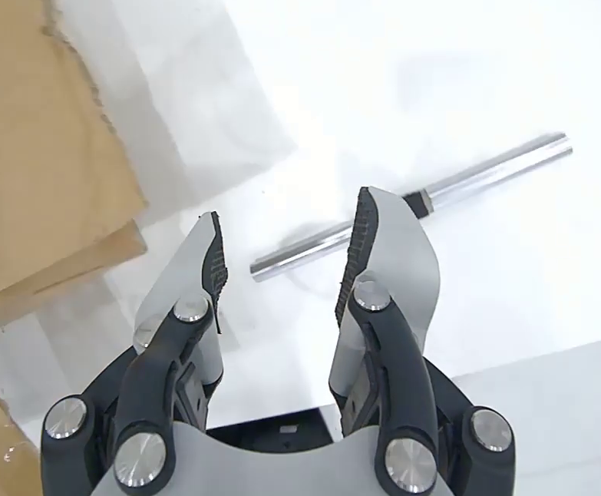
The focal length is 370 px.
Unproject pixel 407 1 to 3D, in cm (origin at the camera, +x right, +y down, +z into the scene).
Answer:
(7.1, -16.5, 22.5)

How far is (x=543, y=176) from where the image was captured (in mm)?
236

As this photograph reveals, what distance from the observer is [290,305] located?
299 millimetres

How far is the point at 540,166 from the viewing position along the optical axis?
23.1 centimetres

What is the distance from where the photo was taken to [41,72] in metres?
0.138

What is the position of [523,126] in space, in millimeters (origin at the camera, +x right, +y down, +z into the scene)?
(146, -79, 231)

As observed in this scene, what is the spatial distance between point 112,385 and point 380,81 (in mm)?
236

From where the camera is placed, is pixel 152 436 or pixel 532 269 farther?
pixel 532 269

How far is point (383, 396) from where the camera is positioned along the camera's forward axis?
0.232ft

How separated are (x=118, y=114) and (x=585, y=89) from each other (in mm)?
345

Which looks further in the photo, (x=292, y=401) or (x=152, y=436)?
(x=292, y=401)

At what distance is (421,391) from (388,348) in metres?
0.010

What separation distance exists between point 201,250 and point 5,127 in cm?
11.6

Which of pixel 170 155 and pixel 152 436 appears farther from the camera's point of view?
pixel 170 155

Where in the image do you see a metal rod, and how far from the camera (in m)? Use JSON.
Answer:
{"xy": [430, 196], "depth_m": 0.248}

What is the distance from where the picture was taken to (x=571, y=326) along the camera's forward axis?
0.256m

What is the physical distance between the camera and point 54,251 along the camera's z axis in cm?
15.0

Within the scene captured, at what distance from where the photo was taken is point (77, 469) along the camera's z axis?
0.066 m
